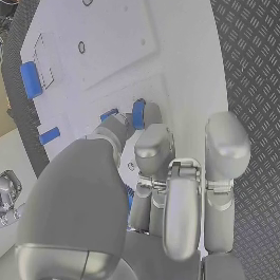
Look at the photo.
depth of the spot at pixel (47, 91)
No need to be exact.
Answer:
Estimated at 24 centimetres.
depth check: the spot at pixel (210, 29) vs the spot at pixel (123, 30), which is farther
Answer:
I'd go with the spot at pixel (123, 30).
Answer this for the image: the peg near (140, 112) closer to the camera than the spot at pixel (17, 134)? Reply YES or NO.
Answer:
YES
From this vantage point, how far off is the spot at pixel (178, 126)? No need to be exact.
Answer:
The depth is 14 centimetres.
So how far away from us is the spot at pixel (190, 143) in this picture? No need to be exact.
Answer:
Approximately 14 centimetres.
